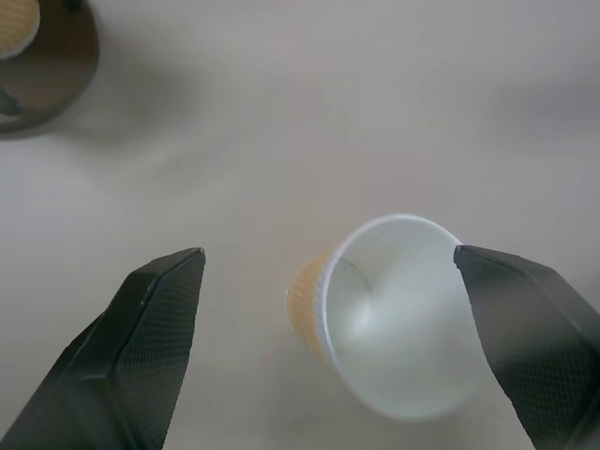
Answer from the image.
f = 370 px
- How far away from the viewer does the point at [534, 325] sit? No need to be exact.
- The camera is 3 inches from the point at [534, 325].
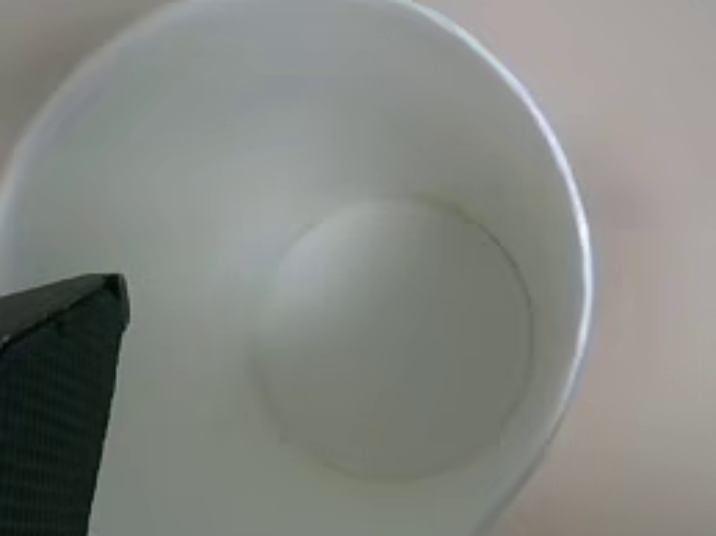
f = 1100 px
- How far away from the viewer does the point at [269, 324] sit? No need to be exact.
- The camera is 9 inches from the point at [269, 324].
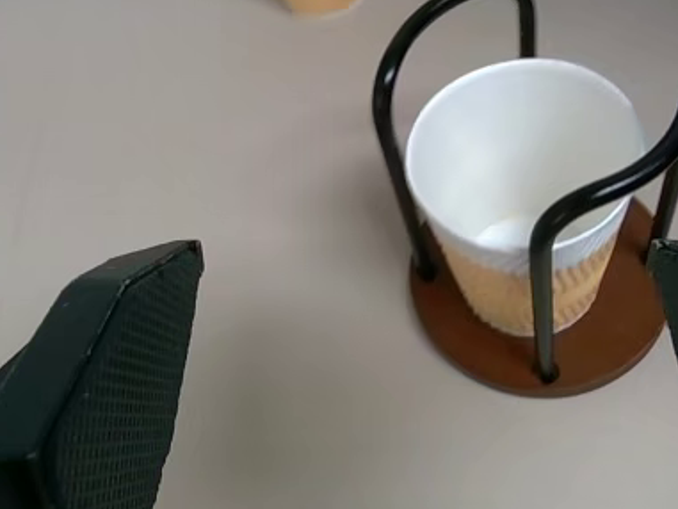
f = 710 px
- How far away from the viewer does the point at [445, 401] sit? No need to be exact.
- The camera is 11 inches from the point at [445, 401].
